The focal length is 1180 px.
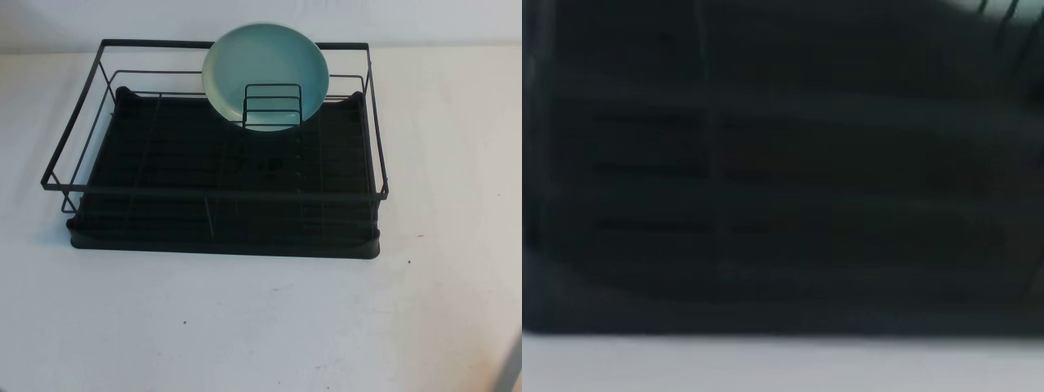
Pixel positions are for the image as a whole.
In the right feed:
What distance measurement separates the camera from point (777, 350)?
473 mm

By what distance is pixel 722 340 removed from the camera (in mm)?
477

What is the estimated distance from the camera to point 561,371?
46.3 centimetres

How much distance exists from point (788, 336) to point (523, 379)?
0.332ft

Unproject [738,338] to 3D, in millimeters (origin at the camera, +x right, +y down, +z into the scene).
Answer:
(-18, 57, 477)

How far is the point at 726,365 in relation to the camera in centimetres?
46.9

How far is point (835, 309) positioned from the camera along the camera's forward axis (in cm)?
46.9

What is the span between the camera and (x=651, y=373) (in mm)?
465

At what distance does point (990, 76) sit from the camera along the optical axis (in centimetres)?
58.2

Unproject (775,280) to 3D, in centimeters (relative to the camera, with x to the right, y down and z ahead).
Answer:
(-0.3, 3.3, 46.9)

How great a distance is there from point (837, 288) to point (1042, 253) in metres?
0.085

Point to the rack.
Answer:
[827,150]

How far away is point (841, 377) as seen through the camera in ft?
1.519
